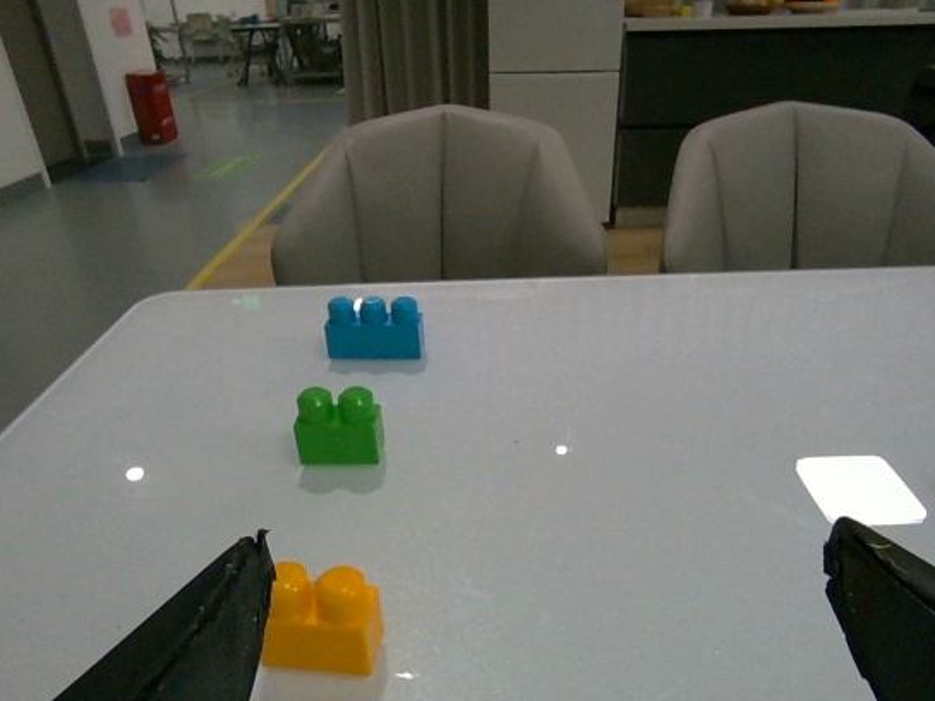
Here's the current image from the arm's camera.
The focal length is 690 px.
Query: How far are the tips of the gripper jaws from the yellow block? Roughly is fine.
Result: 30 centimeters
